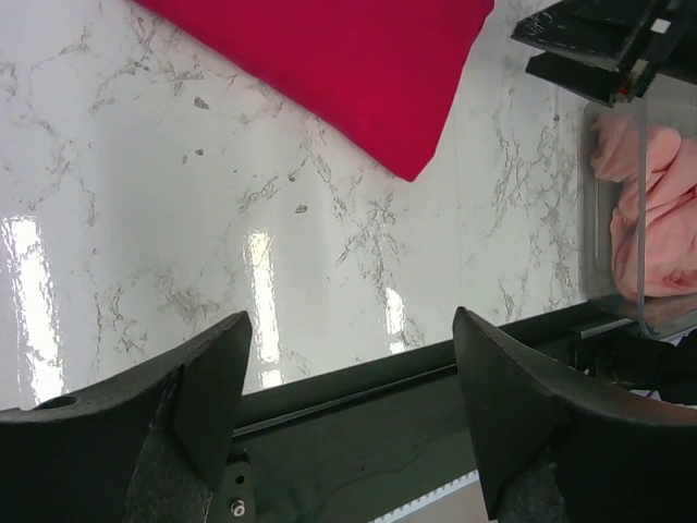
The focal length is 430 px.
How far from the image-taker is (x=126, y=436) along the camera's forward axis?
0.068 m

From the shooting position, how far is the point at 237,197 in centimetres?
31.5

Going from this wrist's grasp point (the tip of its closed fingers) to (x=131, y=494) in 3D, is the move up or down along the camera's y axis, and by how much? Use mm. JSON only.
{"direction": "down", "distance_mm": 20}

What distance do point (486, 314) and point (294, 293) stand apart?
0.223m

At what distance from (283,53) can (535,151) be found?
12.05 inches

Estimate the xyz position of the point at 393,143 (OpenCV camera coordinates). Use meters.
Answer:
(0.034, -0.103, 0.366)

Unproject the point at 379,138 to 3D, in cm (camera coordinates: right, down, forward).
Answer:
(2.1, -10.5, 35.9)

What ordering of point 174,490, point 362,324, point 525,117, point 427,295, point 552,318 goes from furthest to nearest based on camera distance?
point 552,318 → point 525,117 → point 427,295 → point 362,324 → point 174,490

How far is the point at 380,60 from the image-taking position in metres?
0.351

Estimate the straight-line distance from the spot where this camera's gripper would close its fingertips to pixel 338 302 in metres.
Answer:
0.216

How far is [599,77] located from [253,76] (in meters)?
0.293

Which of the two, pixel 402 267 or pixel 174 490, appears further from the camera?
pixel 402 267

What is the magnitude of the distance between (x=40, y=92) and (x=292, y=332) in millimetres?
229

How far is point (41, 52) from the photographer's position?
0.820ft

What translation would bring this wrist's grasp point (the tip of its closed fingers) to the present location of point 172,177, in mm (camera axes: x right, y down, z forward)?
(-123, -78, 142)

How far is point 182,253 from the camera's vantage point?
0.980ft

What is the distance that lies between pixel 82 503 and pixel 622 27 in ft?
1.175

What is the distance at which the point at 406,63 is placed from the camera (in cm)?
36.2

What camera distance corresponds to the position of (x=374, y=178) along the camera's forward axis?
0.373 m

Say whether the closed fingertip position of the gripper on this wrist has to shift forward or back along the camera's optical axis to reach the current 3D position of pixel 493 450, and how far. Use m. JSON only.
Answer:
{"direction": "back", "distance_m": 0.043}

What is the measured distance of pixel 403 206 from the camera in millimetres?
391

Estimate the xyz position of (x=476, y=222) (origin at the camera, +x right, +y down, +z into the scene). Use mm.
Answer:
(126, -42, 439)

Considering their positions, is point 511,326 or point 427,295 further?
point 511,326

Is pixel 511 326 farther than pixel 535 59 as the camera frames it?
Yes

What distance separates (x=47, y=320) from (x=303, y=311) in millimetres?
173

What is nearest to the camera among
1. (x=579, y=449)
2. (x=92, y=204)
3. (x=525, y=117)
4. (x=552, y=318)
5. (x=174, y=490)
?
(x=579, y=449)

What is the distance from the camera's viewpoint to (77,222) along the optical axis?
0.266 meters
